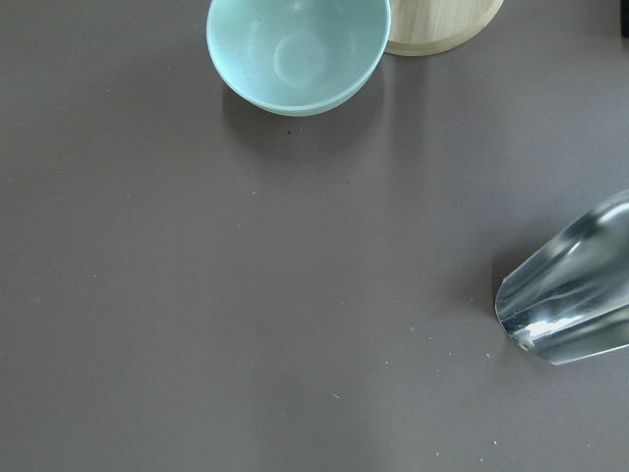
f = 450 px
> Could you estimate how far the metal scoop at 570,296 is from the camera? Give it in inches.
12.7 in or so.
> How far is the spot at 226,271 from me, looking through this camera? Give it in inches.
Approximately 14.6 in.
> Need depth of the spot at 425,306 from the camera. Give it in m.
The camera is 0.350 m from the spot at 425,306.
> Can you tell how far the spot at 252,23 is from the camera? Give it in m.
Approximately 0.365 m.
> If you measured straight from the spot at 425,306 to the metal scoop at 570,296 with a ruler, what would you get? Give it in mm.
Around 101 mm, point to point.
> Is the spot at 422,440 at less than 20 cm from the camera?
no
